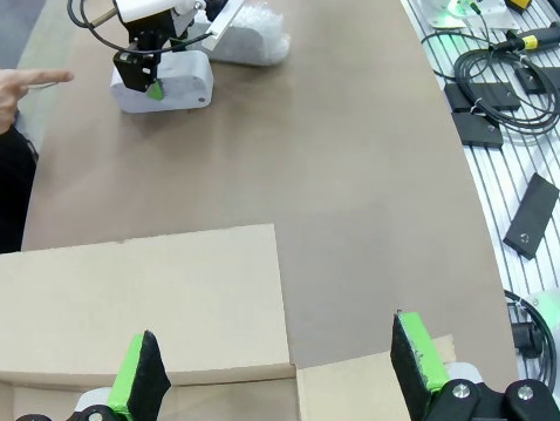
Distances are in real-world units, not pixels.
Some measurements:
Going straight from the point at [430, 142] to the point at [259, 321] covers 34.5 cm.
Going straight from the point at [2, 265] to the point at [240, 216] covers 27.6 cm.
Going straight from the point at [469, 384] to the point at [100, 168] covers 54.9 cm.
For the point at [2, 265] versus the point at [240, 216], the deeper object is the point at [240, 216].
